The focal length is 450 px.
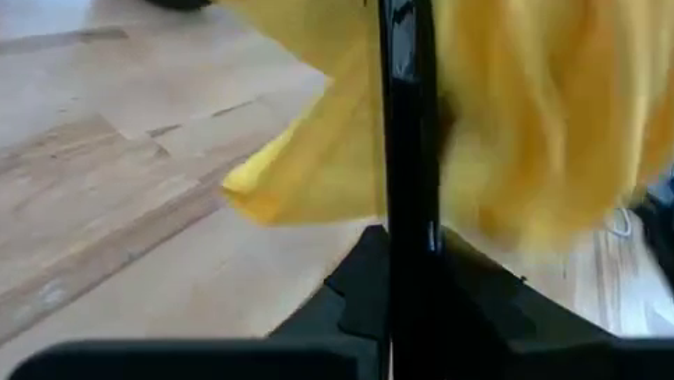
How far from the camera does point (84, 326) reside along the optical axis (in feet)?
0.68

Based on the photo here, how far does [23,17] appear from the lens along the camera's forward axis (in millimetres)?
300

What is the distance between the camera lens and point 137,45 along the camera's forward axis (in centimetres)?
33.9

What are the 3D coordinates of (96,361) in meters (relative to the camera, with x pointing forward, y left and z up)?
(0.038, 0.019, -0.013)

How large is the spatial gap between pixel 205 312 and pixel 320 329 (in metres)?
0.19

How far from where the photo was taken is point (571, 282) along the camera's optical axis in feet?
1.47

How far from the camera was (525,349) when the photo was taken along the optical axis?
0.179ft

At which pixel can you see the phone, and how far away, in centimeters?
[397, 84], 8.5 centimeters

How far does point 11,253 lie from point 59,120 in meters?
0.09

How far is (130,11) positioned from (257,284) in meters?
0.24

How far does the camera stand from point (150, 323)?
0.720 ft

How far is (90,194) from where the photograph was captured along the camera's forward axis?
0.801ft

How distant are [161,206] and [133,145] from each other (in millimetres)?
46

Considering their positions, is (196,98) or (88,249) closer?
(88,249)

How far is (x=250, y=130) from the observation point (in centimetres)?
34.2

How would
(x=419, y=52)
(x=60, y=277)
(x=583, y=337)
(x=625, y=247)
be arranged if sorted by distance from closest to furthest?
(x=583, y=337)
(x=419, y=52)
(x=60, y=277)
(x=625, y=247)

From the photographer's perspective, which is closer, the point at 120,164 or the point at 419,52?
the point at 419,52

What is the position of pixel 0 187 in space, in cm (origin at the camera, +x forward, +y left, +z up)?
(22.6, 15.9, 0.1)
